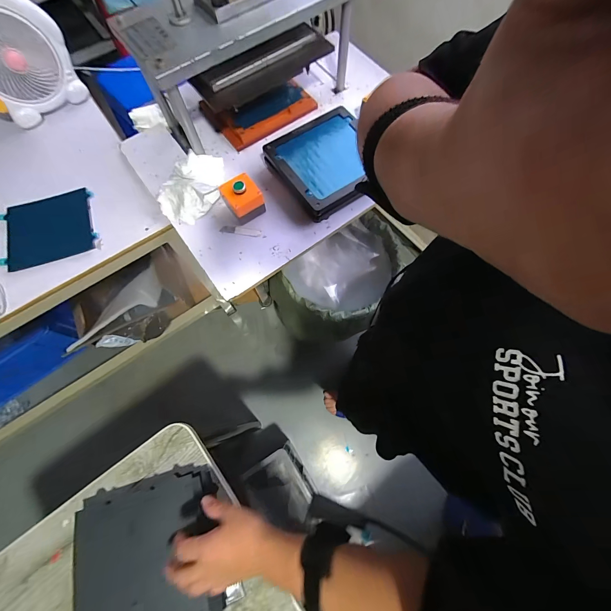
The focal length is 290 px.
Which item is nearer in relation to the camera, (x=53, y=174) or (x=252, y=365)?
(x=53, y=174)

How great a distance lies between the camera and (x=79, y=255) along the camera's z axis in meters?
0.658

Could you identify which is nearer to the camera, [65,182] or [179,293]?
[65,182]

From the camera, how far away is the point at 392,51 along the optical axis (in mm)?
933

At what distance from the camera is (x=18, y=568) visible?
444mm

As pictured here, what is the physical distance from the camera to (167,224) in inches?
26.96

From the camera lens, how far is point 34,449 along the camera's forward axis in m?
1.092

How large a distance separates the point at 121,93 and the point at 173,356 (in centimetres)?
100.6

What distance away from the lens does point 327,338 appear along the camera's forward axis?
3.334ft

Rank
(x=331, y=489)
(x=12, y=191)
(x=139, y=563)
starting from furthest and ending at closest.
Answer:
(x=331, y=489) → (x=12, y=191) → (x=139, y=563)

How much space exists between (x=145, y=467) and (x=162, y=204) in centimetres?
53.3

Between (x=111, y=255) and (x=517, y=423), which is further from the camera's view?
(x=111, y=255)

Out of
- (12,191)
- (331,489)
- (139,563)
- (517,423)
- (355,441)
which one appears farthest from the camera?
(355,441)

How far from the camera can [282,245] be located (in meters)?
0.654

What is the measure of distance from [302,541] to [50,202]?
0.869 meters

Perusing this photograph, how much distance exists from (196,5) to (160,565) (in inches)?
38.21

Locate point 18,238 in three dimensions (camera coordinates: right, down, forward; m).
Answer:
(-0.675, -0.157, 0.681)

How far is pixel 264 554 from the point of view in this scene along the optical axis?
324 mm

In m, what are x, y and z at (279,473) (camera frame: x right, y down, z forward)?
(-0.089, 0.586, 1.014)

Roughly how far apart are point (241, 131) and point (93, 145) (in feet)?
1.386

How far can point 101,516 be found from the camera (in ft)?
1.436

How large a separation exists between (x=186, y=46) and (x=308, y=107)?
32.8 centimetres

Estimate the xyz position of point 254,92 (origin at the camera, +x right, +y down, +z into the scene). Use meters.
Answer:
(-0.115, -0.483, 0.656)
